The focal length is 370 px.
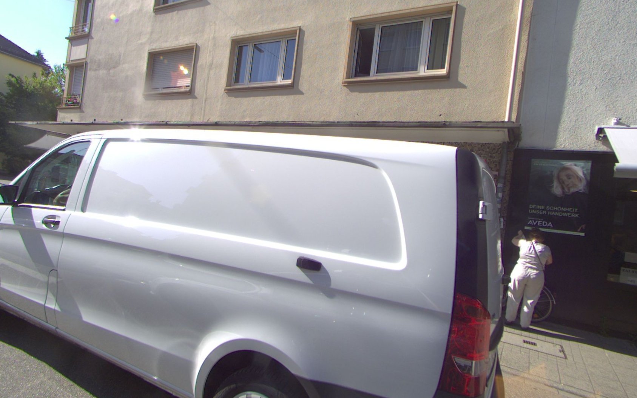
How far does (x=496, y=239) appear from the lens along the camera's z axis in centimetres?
157

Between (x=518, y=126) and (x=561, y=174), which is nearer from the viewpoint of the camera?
(x=518, y=126)

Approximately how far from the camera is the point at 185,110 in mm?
11157

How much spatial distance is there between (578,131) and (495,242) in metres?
6.25

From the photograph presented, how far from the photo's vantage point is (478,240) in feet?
4.41

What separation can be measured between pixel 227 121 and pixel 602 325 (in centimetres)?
910

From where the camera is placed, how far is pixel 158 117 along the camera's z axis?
1170cm

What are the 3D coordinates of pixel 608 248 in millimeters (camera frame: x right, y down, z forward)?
(4599, 752, 6130)

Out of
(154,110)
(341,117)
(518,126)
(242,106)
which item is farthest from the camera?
(154,110)

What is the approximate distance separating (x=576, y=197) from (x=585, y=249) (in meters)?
0.82

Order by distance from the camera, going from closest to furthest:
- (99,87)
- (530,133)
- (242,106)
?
(530,133) → (242,106) → (99,87)

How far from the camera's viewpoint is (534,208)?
262 inches

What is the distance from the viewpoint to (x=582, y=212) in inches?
248

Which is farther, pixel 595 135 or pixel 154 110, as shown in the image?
pixel 154 110

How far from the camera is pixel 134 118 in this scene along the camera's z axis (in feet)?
40.3

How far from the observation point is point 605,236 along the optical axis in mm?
6115

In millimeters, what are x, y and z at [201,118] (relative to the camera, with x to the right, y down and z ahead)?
(-3465, -2280, 10801)

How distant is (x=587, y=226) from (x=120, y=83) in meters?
13.9

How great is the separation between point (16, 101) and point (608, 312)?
43.6 meters

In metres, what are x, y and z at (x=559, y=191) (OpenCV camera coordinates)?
(4.06, -0.12, 6.48)

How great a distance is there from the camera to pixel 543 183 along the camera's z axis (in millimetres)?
6581

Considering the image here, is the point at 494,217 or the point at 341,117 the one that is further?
the point at 341,117

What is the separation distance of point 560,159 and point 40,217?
285 inches
